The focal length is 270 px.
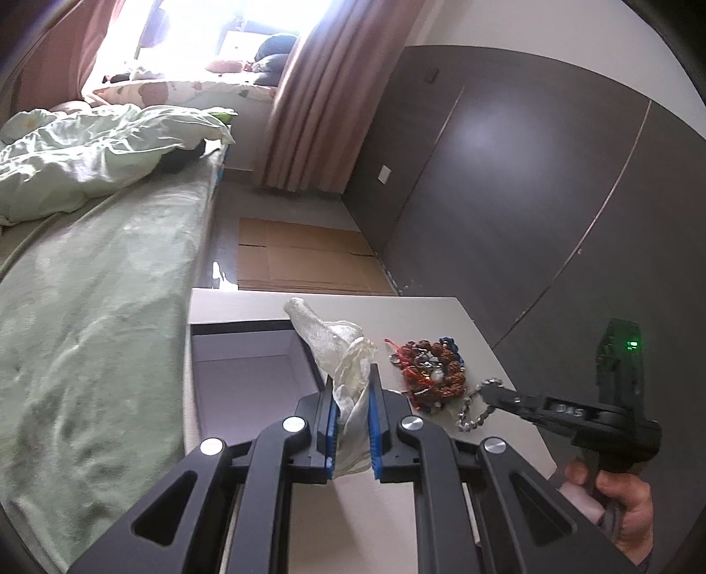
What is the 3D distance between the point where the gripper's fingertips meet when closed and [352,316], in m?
0.24

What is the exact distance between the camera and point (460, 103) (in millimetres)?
839

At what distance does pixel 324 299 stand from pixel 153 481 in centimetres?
31.0

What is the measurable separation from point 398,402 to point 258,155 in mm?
1653

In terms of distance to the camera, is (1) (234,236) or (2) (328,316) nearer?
(2) (328,316)

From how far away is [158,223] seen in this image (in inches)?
14.49

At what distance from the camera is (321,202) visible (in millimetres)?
1705

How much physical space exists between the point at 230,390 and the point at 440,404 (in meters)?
0.24

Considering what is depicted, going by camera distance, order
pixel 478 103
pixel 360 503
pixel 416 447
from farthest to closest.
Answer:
pixel 478 103, pixel 360 503, pixel 416 447

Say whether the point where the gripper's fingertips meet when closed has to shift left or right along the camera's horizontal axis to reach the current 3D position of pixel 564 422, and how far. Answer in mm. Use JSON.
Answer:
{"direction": "right", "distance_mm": 153}

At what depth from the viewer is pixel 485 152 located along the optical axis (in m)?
0.78

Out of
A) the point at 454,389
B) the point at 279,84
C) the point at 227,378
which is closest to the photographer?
the point at 227,378

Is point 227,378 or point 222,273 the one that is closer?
point 227,378

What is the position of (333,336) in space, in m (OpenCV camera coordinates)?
(-0.009, 0.015, 0.125)

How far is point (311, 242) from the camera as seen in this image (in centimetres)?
132.4

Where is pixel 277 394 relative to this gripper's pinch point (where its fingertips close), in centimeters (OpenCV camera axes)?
(-7.3, 5.5, 11.8)

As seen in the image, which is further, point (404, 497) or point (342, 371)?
point (404, 497)

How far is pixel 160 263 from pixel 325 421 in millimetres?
367

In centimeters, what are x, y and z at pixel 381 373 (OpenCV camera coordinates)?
(3.4, 8.6, 32.0)

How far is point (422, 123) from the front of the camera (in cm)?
105.8

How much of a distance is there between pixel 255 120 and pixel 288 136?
252mm

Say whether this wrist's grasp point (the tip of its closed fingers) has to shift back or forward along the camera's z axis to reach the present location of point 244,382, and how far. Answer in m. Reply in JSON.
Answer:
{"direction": "forward", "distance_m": 0.113}

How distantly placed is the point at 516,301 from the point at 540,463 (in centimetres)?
54.4

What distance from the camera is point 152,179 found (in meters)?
0.46

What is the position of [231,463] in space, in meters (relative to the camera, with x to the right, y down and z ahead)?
(-0.037, 0.048, 0.065)

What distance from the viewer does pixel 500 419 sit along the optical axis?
32.2cm

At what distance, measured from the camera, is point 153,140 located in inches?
17.00
